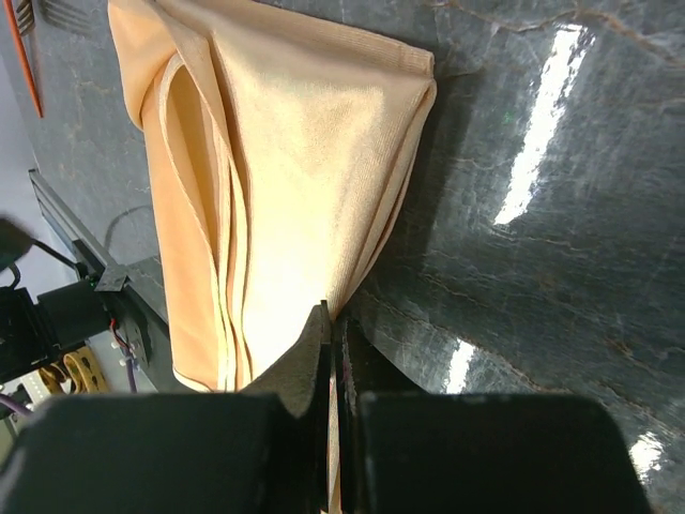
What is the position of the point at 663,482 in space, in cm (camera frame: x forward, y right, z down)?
(10.0, 7.8, 5.4)

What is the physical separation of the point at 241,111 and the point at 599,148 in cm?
11.7

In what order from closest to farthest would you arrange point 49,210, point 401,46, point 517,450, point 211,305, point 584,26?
1. point 517,450
2. point 584,26
3. point 401,46
4. point 211,305
5. point 49,210

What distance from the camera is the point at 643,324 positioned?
9.1 cm

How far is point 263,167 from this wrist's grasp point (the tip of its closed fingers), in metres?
0.062

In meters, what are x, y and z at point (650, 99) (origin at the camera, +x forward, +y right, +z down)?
(0.078, 0.058, -0.030)

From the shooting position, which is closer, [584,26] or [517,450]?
[517,450]

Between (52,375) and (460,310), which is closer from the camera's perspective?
(460,310)

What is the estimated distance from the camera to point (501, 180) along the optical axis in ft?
0.341

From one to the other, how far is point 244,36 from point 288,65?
0.025 metres

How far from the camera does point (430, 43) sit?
0.105m

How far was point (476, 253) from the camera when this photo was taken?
11.6cm

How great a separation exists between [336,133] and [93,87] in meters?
0.259

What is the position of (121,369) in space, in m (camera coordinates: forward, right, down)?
(0.606, -0.320, 0.163)

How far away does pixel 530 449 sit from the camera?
1.26 inches

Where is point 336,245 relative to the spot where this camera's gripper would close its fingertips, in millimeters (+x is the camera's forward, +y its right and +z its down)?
(-9, 1, -25)

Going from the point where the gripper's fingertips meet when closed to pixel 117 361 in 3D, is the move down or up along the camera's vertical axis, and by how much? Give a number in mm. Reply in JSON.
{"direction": "down", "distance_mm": 130}

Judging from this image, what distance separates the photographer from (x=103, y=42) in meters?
0.256

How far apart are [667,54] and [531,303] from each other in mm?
60

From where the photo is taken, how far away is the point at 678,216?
0.081m

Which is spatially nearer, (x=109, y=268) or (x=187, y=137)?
(x=187, y=137)

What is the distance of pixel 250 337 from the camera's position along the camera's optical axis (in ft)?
0.714

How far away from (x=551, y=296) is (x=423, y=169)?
0.048 metres

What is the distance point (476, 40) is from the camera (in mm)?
97

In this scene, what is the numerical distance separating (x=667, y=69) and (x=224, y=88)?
0.134 m

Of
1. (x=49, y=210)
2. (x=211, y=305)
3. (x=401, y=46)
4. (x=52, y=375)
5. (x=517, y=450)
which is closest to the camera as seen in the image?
(x=517, y=450)

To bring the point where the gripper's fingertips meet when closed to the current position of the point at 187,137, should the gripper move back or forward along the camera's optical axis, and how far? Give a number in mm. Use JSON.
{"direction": "forward", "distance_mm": 35}
